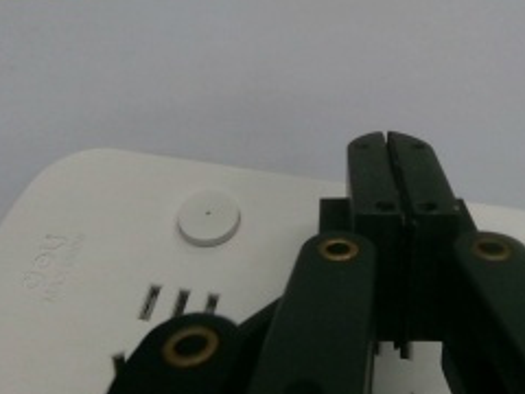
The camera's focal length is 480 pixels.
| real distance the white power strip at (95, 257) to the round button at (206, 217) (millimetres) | 25 |
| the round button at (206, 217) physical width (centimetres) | 1.4 |
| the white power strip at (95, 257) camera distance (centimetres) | 10.5 |
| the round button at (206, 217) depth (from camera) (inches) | 4.4 |
